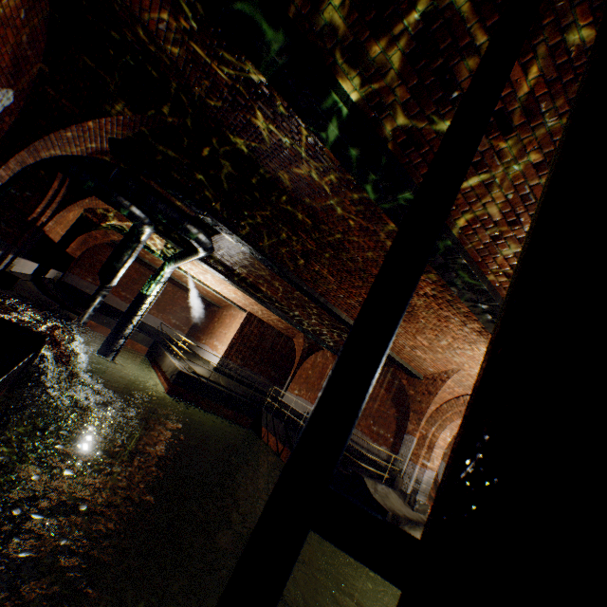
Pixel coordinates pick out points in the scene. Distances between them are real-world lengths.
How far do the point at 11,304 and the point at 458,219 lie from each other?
449 inches

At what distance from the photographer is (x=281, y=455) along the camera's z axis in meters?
13.6

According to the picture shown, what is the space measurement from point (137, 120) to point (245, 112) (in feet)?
8.63

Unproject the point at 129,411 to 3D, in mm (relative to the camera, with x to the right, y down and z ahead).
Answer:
(-9811, 6068, 17109)

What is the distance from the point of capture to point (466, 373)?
10.0 metres

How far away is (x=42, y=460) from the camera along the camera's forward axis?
38.0 feet

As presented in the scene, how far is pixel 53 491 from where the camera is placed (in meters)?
10.4

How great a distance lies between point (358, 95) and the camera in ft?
9.79

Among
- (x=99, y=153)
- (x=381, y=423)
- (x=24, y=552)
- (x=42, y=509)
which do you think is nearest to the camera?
(x=24, y=552)

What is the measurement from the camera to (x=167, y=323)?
25234 mm

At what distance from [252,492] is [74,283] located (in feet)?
63.0

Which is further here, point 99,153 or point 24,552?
point 99,153

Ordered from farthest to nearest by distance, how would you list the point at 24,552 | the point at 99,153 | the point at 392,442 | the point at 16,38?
the point at 392,442 → the point at 99,153 → the point at 16,38 → the point at 24,552

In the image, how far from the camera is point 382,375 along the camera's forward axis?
1479 cm

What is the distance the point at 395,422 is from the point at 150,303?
12923 millimetres

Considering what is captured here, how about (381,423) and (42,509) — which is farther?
(381,423)

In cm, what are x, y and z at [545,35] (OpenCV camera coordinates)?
(176, -194, 220)

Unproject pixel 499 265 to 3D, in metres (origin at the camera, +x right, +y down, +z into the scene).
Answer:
(2.73, -0.54, 4.23)

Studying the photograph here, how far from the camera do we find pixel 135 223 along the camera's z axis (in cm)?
899

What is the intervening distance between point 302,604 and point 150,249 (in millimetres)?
15611

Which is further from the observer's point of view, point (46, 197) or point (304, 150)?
point (46, 197)

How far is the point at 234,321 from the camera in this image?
19156 mm

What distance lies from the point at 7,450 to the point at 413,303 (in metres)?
14.4
